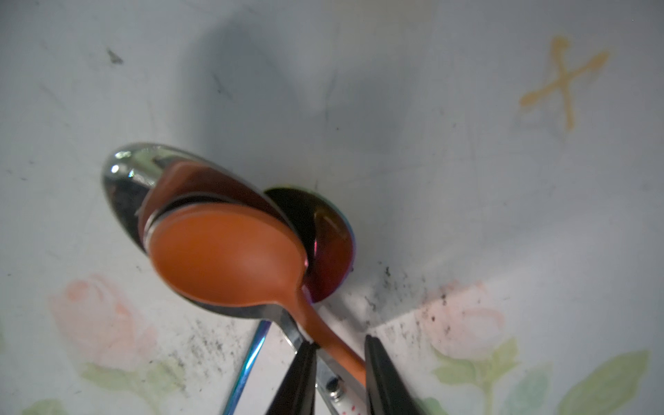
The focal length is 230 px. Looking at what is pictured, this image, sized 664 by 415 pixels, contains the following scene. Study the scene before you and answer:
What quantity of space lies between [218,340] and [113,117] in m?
0.091

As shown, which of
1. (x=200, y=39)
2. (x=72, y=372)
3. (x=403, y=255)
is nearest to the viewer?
(x=200, y=39)

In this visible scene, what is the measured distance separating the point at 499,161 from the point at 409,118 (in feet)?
0.114

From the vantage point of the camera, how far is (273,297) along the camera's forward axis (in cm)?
8.0

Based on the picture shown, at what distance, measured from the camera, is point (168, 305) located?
0.100m

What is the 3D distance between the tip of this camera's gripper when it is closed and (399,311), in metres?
0.030

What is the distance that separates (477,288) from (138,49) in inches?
5.61

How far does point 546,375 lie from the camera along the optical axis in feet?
0.365

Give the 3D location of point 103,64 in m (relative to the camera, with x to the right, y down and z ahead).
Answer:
(-0.071, -0.043, 0.072)

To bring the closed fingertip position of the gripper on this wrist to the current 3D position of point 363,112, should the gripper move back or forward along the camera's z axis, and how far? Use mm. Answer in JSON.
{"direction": "back", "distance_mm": 20}

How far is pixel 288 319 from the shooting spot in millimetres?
93

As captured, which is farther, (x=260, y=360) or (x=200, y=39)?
(x=260, y=360)

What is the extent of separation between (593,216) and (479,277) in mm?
45

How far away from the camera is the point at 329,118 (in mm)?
76

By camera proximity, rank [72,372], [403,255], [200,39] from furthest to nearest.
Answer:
[72,372], [403,255], [200,39]

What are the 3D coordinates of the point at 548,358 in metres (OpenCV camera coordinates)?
(0.100, 0.063, 0.108)

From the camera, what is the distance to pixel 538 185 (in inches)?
3.25

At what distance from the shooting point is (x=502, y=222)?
87 mm

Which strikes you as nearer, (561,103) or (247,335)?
(561,103)

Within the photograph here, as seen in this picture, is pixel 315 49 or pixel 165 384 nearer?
pixel 315 49

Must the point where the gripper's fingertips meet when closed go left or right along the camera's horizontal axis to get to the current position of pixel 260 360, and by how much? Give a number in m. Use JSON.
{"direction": "left", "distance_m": 0.034}

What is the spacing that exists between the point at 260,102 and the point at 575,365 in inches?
6.82

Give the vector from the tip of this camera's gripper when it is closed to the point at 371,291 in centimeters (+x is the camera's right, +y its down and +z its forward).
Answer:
(1.6, -2.0, 0.1)

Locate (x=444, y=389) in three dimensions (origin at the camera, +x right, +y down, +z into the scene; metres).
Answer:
(0.055, 0.081, 0.114)

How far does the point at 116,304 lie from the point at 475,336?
15.8 centimetres

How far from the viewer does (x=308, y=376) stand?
73mm

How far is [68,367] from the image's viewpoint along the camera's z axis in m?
0.113
